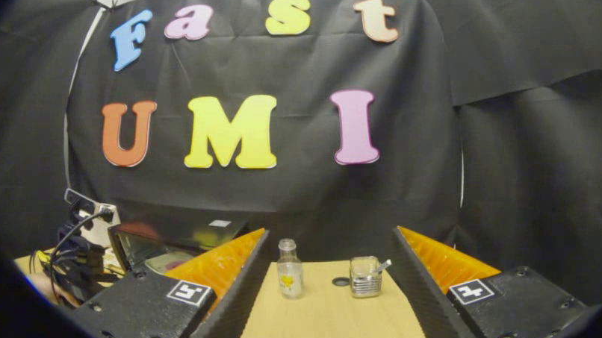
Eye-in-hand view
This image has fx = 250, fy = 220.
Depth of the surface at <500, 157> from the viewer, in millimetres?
583 mm.

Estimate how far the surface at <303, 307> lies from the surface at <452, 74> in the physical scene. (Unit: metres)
1.072 m.

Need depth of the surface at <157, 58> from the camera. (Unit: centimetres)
78.7 cm.

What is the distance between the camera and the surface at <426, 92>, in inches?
31.7 in.

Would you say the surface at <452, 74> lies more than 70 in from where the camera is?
No.

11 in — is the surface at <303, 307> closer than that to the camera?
No.

